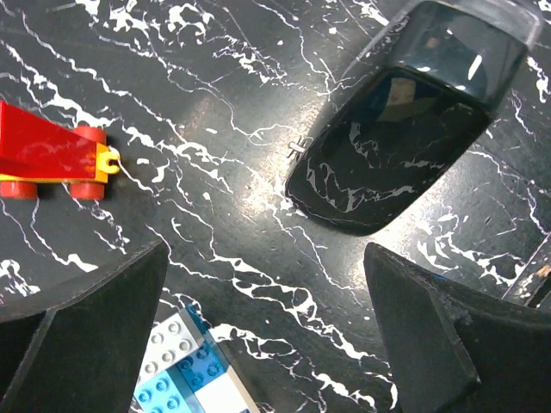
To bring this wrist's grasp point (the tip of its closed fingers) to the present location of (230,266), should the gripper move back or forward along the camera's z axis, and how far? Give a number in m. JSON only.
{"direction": "forward", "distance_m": 0.150}

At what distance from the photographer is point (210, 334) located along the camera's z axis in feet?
0.970

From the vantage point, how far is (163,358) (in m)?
0.257

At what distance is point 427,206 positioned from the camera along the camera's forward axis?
0.959 ft

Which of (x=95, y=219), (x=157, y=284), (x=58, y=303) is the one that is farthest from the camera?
(x=95, y=219)

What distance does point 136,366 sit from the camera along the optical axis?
11.6cm

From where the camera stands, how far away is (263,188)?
0.301 meters

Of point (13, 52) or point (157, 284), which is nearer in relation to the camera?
point (157, 284)

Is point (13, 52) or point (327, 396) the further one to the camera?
point (13, 52)

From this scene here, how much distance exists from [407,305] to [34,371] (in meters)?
0.097

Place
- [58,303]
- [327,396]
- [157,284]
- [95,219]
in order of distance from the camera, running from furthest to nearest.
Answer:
[95,219], [327,396], [157,284], [58,303]

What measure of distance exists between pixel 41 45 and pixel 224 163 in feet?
0.703

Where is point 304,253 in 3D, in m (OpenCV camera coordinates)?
(0.031, 0.039, 0.296)

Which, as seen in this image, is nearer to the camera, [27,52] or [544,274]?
[544,274]

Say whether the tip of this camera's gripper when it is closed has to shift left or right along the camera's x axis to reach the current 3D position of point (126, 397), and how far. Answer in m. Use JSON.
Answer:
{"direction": "left", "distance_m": 0.044}

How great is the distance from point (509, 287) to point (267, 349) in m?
0.215

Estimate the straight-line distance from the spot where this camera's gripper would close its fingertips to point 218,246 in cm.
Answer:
15.8

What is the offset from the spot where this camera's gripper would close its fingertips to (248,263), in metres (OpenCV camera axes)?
(-0.016, 0.030, 0.149)

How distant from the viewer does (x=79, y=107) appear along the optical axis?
1.035 feet

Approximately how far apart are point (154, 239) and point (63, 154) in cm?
10.3

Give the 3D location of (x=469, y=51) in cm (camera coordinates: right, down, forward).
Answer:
(6.0, -4.7, 10.0)

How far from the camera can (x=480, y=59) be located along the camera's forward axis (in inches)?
3.92

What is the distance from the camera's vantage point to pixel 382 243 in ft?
0.962

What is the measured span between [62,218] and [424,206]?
0.328m

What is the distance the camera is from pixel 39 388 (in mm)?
70

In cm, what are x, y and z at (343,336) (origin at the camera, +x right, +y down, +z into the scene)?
(6.5, 11.0, 29.0)
